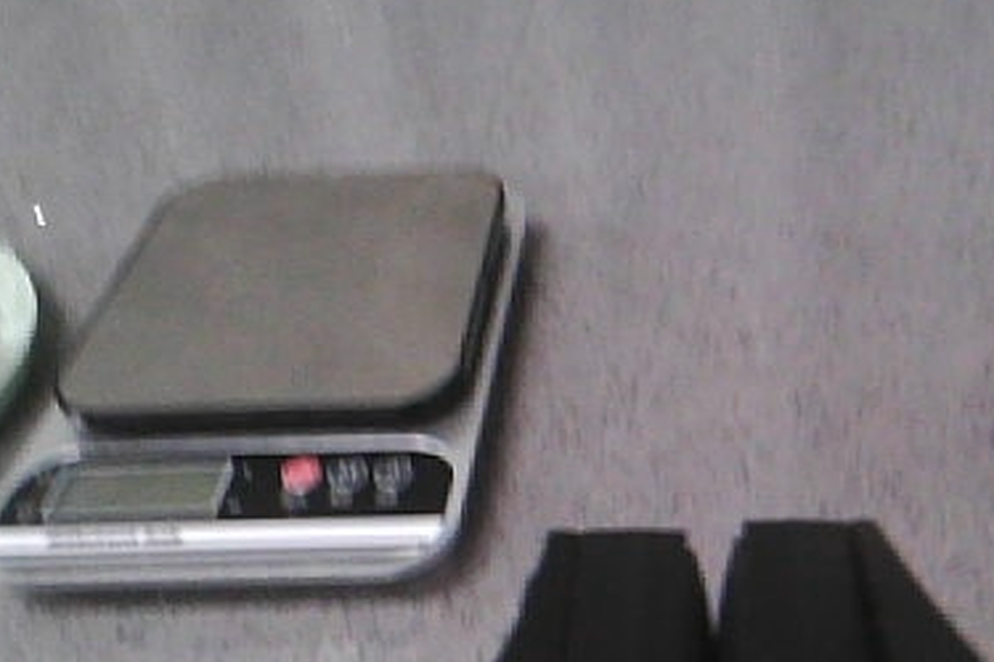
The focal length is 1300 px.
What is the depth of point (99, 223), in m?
0.574
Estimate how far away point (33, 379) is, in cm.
48.9
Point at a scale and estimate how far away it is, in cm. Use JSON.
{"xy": [263, 419], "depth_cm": 42.4}
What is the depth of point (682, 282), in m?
0.520
